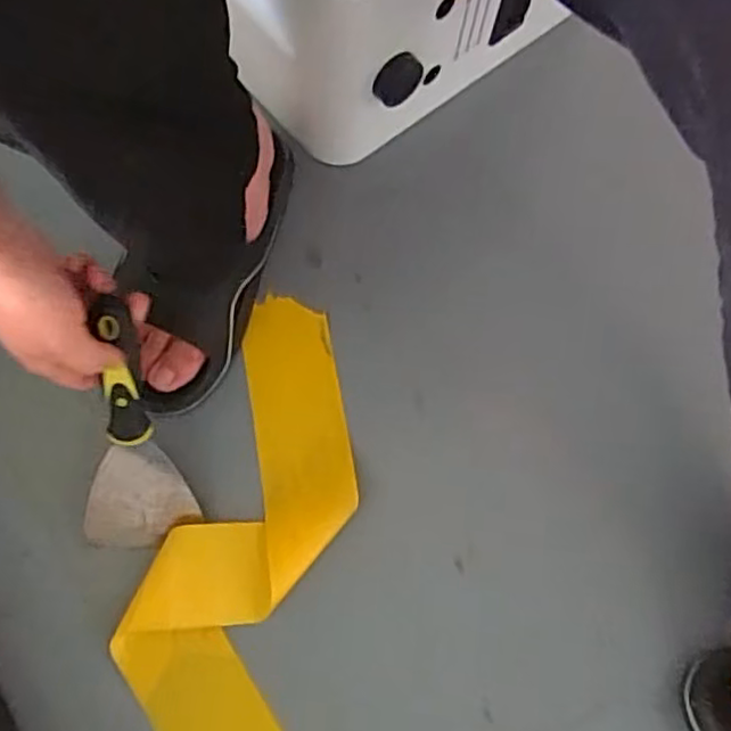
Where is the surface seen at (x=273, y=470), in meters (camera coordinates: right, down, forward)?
(-0.074, 0.085, 0.594)

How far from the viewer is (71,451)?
0.623m

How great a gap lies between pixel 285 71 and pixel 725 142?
1.156 feet

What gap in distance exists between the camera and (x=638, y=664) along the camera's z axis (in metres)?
0.557

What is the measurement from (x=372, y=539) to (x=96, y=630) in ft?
0.747

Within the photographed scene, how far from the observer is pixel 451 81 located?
0.697m

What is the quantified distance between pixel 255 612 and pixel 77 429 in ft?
0.734

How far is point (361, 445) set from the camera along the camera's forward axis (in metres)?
0.626

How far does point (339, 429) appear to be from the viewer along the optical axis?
61.3cm

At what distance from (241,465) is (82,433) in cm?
14.6

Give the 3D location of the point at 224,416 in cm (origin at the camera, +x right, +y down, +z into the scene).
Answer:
(-11.8, 4.2, 61.4)

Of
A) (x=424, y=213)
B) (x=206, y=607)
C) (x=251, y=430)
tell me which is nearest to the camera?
(x=206, y=607)

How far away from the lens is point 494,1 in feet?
2.122

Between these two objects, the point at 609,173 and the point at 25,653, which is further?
the point at 609,173

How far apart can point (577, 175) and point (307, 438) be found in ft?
1.130

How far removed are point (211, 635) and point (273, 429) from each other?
6.53 inches

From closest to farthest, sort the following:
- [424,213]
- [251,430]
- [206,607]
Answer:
1. [206,607]
2. [251,430]
3. [424,213]

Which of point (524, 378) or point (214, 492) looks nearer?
point (214, 492)

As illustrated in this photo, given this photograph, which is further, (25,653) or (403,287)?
(403,287)

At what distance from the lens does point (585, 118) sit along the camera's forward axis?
0.677m

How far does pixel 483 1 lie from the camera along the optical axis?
634mm

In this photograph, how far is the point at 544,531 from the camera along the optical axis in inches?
23.91

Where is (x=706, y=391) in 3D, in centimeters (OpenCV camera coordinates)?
(28.2, 2.1, 60.6)
